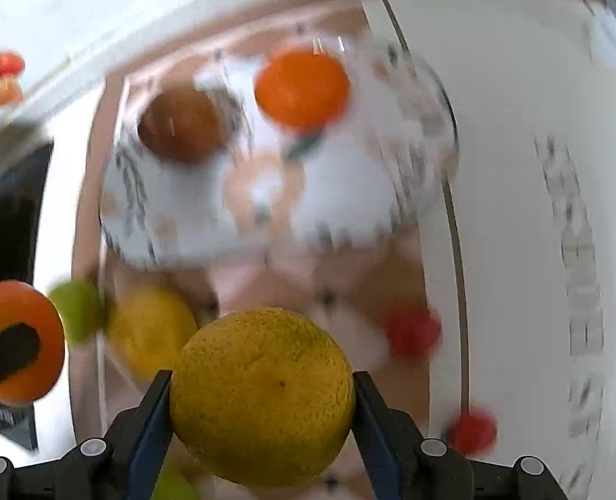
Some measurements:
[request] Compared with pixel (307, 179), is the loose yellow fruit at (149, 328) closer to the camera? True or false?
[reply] true
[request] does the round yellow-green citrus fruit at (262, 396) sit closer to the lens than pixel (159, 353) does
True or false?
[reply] true
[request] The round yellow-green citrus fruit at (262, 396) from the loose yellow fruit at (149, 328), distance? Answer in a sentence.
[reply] I'd say 138 mm.
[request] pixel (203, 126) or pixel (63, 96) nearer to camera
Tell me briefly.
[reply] Pixel (203, 126), I think.
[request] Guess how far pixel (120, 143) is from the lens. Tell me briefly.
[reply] Close to 275 mm.
